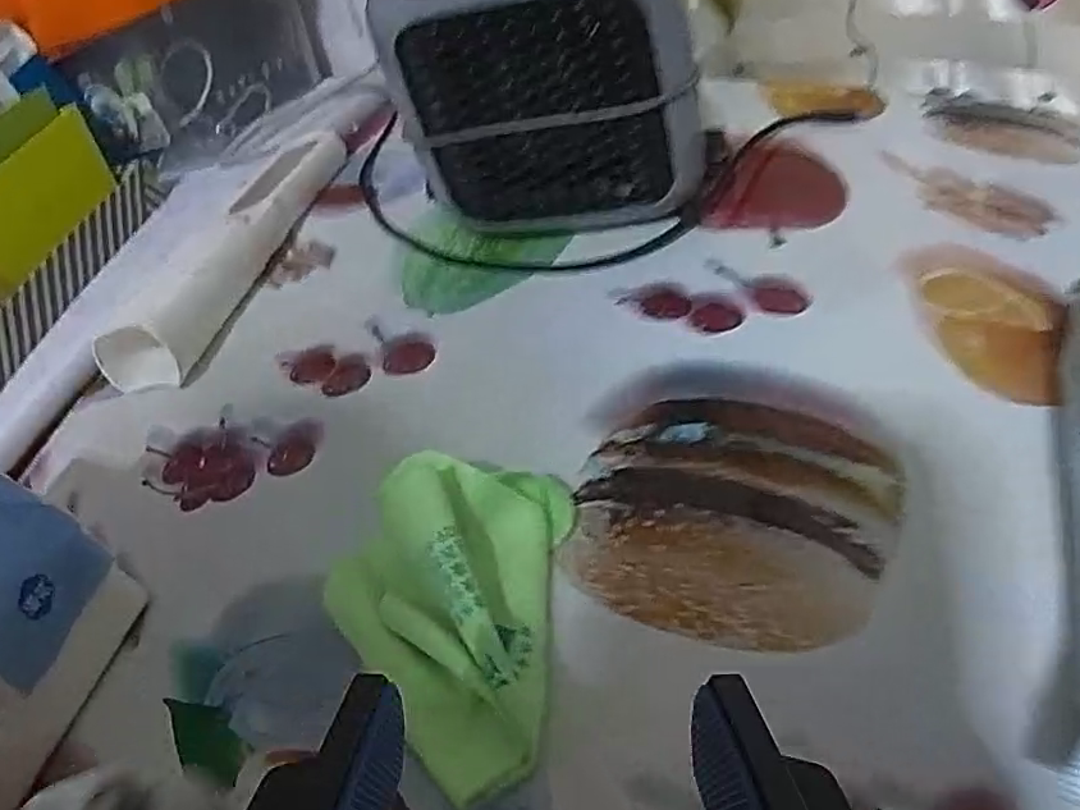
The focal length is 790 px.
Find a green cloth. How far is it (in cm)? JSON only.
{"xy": [442, 602], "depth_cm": 19.5}
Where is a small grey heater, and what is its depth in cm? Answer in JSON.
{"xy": [534, 47], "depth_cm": 24.9}
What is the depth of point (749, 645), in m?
0.19
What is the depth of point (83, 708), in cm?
22.1
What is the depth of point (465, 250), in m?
0.34
